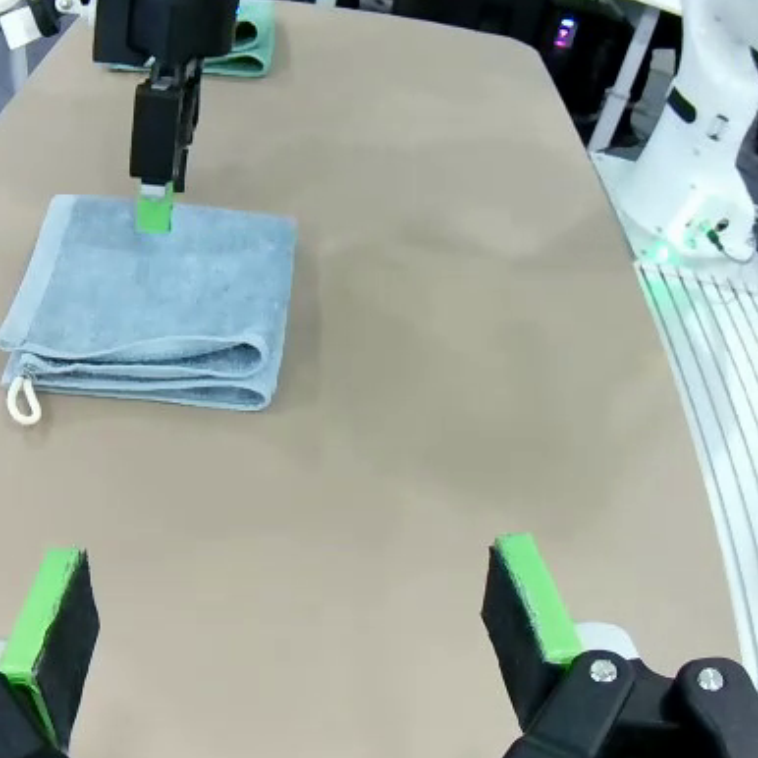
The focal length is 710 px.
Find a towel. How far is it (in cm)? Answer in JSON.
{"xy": [122, 313], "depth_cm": 47.1}
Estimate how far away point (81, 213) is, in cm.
52.5
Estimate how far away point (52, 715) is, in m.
0.10
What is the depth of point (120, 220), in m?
0.52
